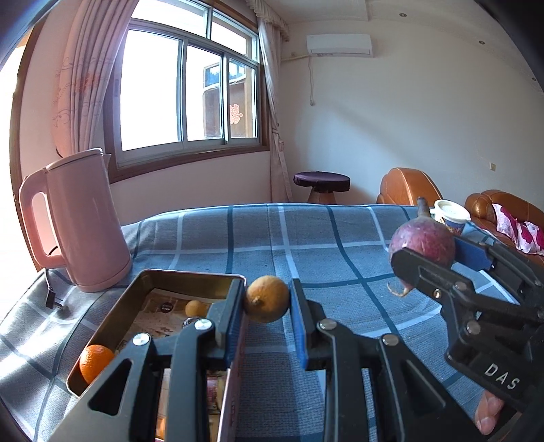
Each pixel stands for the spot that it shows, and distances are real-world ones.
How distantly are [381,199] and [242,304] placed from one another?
2140 millimetres

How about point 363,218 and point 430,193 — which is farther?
point 430,193

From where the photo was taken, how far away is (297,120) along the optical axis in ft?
7.48

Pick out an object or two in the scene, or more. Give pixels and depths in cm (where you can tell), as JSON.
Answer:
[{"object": "open metal tin", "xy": [190, 277], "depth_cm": 24.8}, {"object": "blue checked cloth", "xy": [306, 245], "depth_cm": 38.3}, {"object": "orange", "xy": [96, 362]}, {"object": "pink kettle", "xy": [80, 221]}, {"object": "lidded mug", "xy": [451, 218]}, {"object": "round purple fruit", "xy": [422, 245], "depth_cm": 9.4}]

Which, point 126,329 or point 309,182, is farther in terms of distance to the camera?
point 309,182

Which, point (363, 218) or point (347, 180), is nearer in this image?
point (363, 218)

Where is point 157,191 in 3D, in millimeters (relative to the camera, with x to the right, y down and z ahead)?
(-652, -244, 1109)

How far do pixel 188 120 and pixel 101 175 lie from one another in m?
1.32

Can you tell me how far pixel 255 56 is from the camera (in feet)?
5.72

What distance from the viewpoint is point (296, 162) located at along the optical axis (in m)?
2.51

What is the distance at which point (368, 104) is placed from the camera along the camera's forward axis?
72.23 inches

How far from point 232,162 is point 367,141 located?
5.089ft

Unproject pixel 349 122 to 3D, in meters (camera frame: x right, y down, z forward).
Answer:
(0.969, -1.281, 2.028)

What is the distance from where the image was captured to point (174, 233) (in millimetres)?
388

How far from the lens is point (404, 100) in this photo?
5.257 ft

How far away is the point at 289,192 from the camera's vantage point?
250.0cm

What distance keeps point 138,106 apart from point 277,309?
4.509ft

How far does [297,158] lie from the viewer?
97.63 inches
